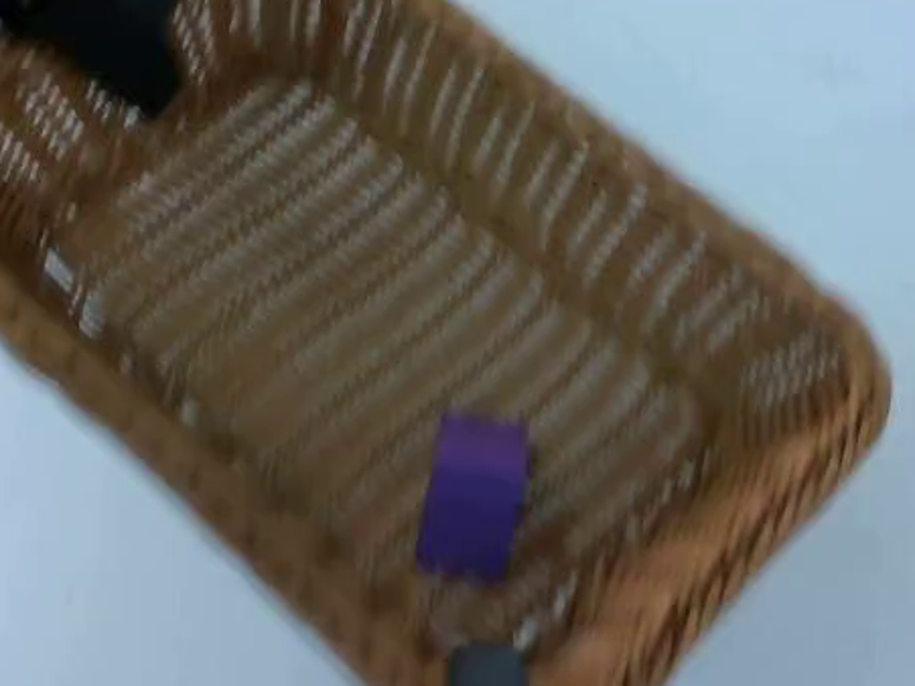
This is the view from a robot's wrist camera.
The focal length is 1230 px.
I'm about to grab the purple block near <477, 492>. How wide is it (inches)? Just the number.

1.4

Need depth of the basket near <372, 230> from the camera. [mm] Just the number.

558

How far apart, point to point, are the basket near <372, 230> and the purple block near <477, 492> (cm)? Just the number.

15.2

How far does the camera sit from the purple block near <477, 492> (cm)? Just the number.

46.5

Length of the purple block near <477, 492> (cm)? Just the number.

6.2

